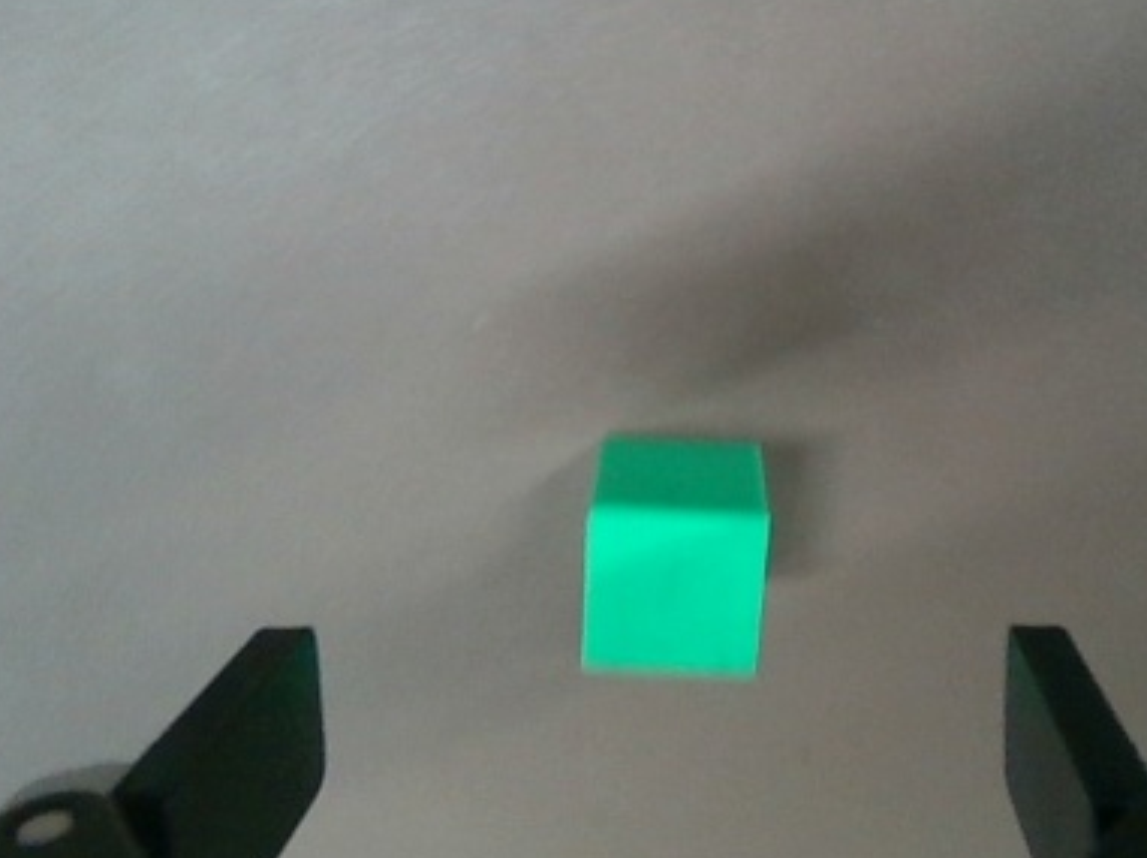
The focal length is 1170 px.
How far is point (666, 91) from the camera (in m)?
0.24
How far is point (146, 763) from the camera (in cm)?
11.6
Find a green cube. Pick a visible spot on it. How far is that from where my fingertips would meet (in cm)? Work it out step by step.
Where the fingertips would meet: at (664, 703), depth ≈ 16.4 cm
Green cube: at (678, 519), depth ≈ 22.8 cm
Ahead = object depth − fingertip depth = 22.8 − 16.4 = 6.4 cm
Right of the fingertips ≈ -0.1 cm
Down from the fingertips ≈ -1.2 cm
Distance = √(ahead² + right² + down²) = √(6.4² + (-0.1)² + (-1.2)²) = 6.5 cm
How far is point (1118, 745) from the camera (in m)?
0.12
